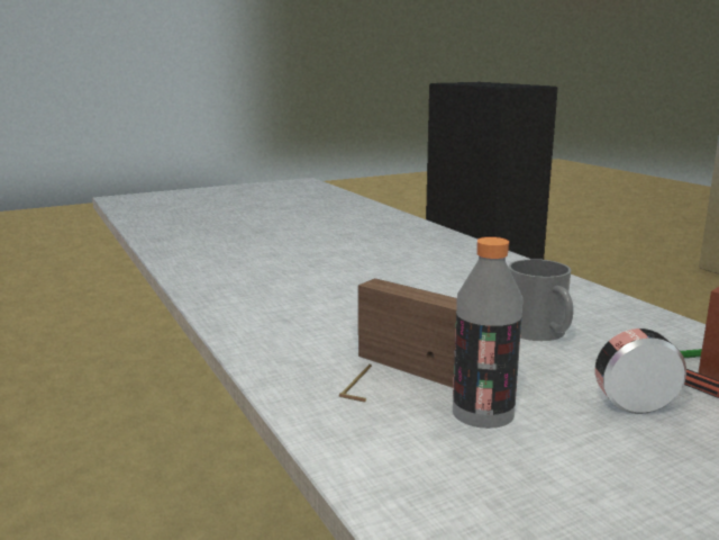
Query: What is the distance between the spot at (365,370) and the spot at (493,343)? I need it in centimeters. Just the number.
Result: 19.6
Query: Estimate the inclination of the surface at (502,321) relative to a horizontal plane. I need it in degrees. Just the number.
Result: 90
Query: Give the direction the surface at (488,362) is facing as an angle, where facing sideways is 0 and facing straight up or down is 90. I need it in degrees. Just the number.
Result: 0
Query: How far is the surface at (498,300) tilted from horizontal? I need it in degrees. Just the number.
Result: 62
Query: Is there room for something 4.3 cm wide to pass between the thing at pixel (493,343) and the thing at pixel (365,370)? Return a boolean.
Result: true
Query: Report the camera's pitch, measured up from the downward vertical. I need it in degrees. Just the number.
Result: 72
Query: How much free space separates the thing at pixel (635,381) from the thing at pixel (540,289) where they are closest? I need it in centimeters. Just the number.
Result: 12.7
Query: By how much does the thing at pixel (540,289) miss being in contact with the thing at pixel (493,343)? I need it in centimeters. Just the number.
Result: 16.8
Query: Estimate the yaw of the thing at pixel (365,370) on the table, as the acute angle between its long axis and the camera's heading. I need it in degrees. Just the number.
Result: 23
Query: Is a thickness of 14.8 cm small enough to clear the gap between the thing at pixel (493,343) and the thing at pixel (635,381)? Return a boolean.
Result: false
